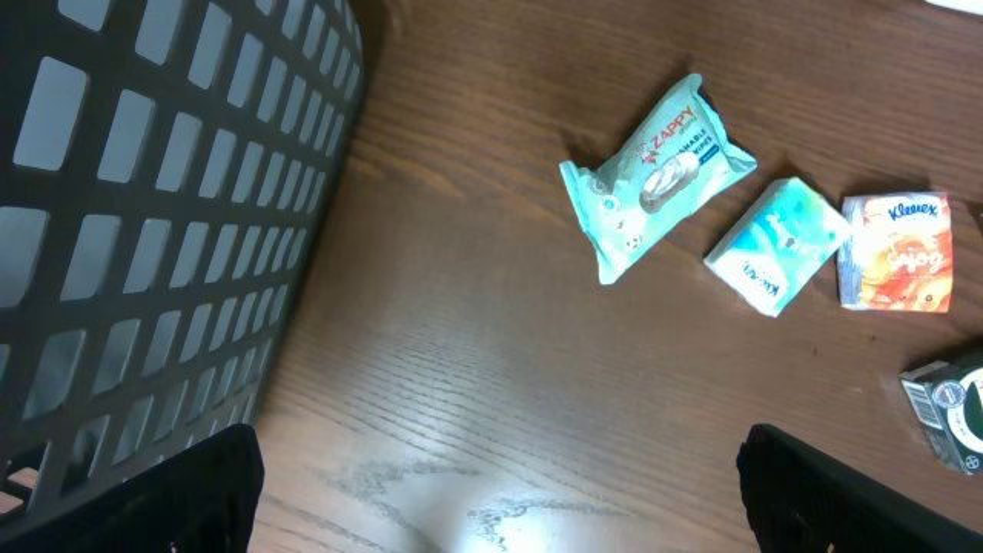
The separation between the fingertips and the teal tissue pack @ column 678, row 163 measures 25.2 cm.
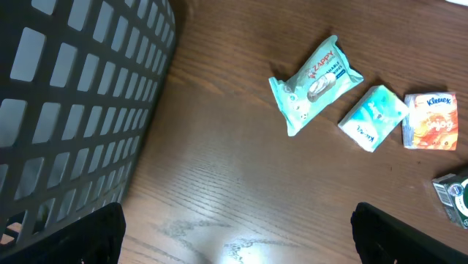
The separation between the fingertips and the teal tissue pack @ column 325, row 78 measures 25.2 cm.
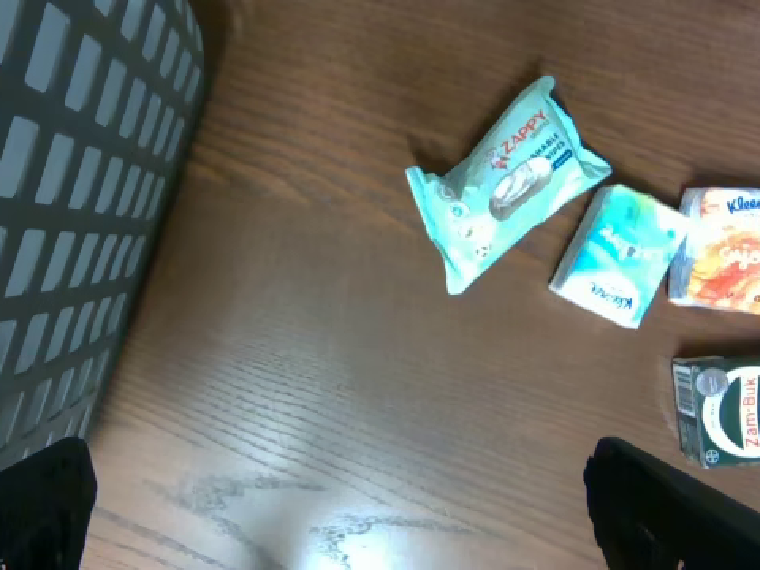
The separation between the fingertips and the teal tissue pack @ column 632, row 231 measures 27.8 cm.
